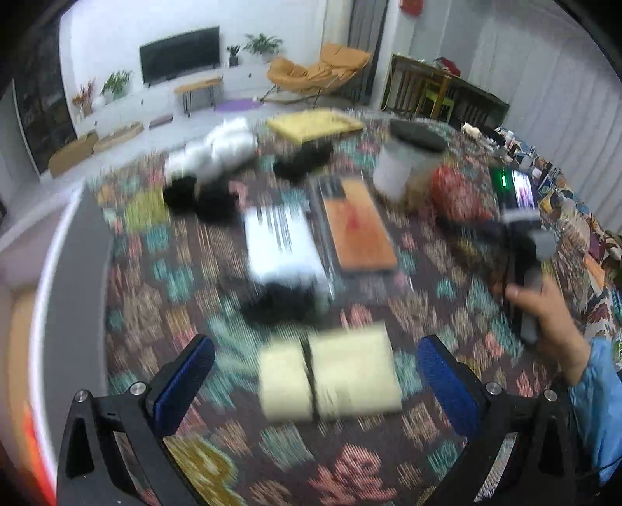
**Question:** What's the range from the camera to the orange pack at [360, 234]?
A. 27.8 cm B. 15.4 cm
**Answer:** A

**Question:** Distance from the white plush at [218, 152] to the point at [281, 442]?
A. 9.6 cm B. 23.5 cm C. 15.0 cm D. 36.8 cm
**Answer:** D

**Question:** Which of these two is further from the camera: the point at [199, 235], the cloth at [156, 280]?
A. the point at [199, 235] B. the cloth at [156, 280]
**Answer:** A

**Question:** Tell me: the point at [186, 431] or the white pack at [280, 245], which is nearer the camera?
A. the white pack at [280, 245] B. the point at [186, 431]
**Answer:** B

**Question:** Need to know the nearer one: the white plush at [218, 152] or the yellow towel at [331, 374].
A. the white plush B. the yellow towel
**Answer:** B

